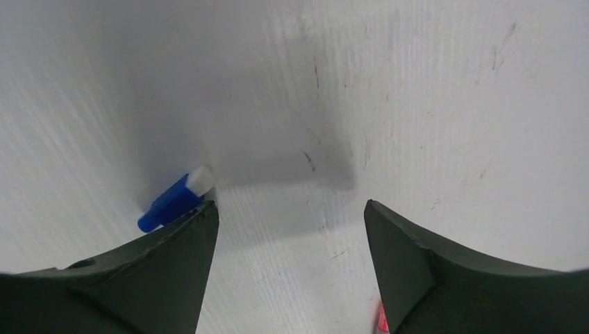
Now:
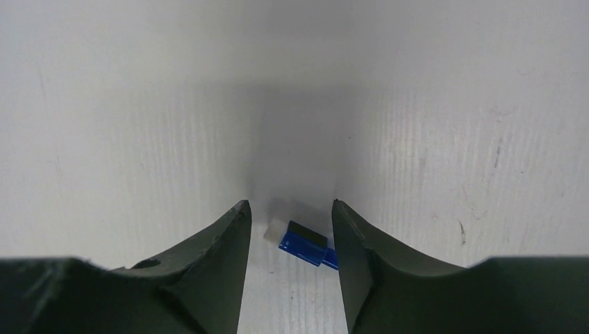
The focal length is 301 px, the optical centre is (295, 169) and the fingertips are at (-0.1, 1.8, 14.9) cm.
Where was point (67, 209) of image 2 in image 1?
out of view
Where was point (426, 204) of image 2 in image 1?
[264, 143]
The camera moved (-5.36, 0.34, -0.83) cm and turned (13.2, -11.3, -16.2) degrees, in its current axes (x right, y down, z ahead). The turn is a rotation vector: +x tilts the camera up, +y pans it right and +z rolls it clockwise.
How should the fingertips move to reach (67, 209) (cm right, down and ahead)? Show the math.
In image 1: out of view, so can't triangulate
Depth by eye ≈ 17.4 cm
Right of the camera ≈ -13.4 cm
Down from the camera ≈ 2.3 cm
Offset = (right, down, depth) - fingertips = (-13.4, 2.3, 17.4) - (-0.1, 1.8, 14.9) = (-13.3, 0.5, 2.5) cm
Is that point where the fingertips would close? no
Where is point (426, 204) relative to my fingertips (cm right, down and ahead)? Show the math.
In image 1: (264, 143)
Lens distortion: small
With the camera's turn undone = (264, 143) rotated by (-13.2, 11.3, 16.2) degrees = (322, 213)
Parallax in x = 322 - 426 = -104 px
Pixels from centre = 322 - 295 = 27 px
Depth = (focal length * move right - pixels from centre * move ahead) / parallax = (301 * (-5.36) - 27 * (-0.83)) / (-104) = (-1613.36 - (-22.41)) / (-104) = -1590.95 / (-104) = 15.3 cm
Right of the camera = (x - centre x) * depth / focal length = (426 - 295) * 15.3 / 301 = 6.7 cm
Down from the camera = (y - centre y) * depth / focal length = (204 - 169) * 15.3 / 301 = 1.8 cm
Offset = (right, down, depth) - fingertips = (6.7, 1.8, 15.3) - (-0.1, 1.8, 14.9) = (6.8, 0.0, 0.4) cm
Is that point where the fingertips would close? no
